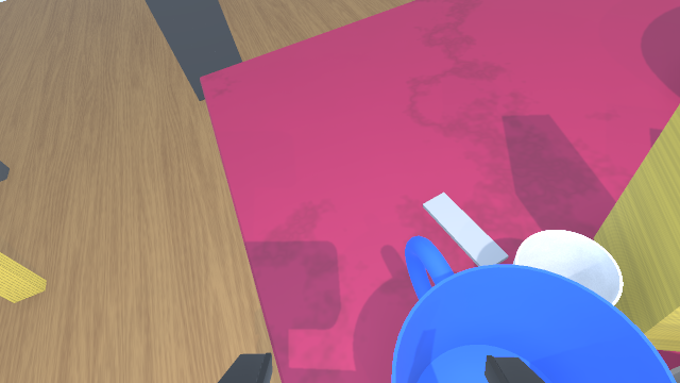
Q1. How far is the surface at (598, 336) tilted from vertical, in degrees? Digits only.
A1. 1

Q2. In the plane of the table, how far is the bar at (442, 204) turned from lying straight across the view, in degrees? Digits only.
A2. 61

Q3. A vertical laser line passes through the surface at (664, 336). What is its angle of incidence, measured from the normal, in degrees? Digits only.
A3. 90

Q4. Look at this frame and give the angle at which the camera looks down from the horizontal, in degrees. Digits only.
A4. 50

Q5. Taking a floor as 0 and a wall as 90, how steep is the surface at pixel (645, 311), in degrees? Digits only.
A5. 90

